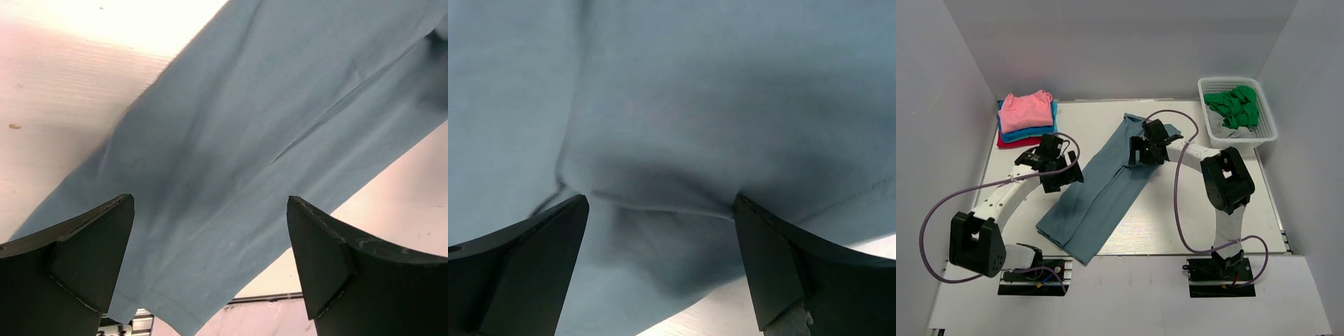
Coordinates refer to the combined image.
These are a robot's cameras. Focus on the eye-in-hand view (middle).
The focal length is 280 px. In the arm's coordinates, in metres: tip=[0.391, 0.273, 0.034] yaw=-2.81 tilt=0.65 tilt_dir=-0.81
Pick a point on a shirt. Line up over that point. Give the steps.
Shirt: pixel (678, 105)
Going straight down, the gripper lands at: (666, 196)
Gap right in the picture ≈ 0.007 m
Gap up in the picture ≈ 0.051 m
Picture right, in the arm's axes = (cos(yaw), sin(yaw)) = (cos(-2.81), sin(-2.81)) = (-0.946, -0.326)
Picture up, in the arm's axes = (-sin(yaw), cos(yaw)) = (0.326, -0.946)
Move = gap right × picture right + gap up × picture up = 0.007 × (-0.946, -0.326) + 0.051 × (0.326, -0.946) = (0.010, -0.051) m
Goal = tip + move = (0.391, 0.273) + (0.010, -0.051) = (0.401, 0.222) m
Distance to move = √(0.010² + (-0.051)²) = 0.052 m
Lined up before moving (within 0.02 m)? 0.052 ≥ 0.02, so no
